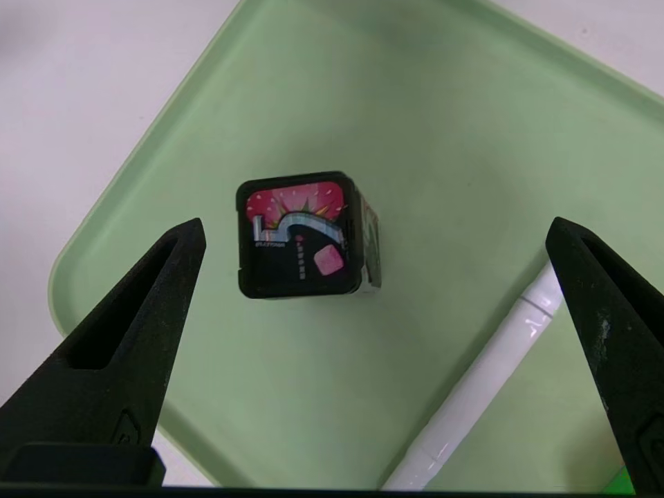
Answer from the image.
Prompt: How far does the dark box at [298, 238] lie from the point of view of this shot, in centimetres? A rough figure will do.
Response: Maybe 15 centimetres.

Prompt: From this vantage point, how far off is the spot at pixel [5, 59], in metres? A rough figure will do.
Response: 0.29 metres or so.

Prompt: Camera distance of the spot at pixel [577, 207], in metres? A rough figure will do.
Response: That's 0.21 metres.

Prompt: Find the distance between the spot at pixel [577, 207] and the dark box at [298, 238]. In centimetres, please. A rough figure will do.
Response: approx 14 centimetres

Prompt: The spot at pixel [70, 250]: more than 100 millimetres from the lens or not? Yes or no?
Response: yes

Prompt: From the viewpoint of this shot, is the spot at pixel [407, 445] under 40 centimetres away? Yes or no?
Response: yes

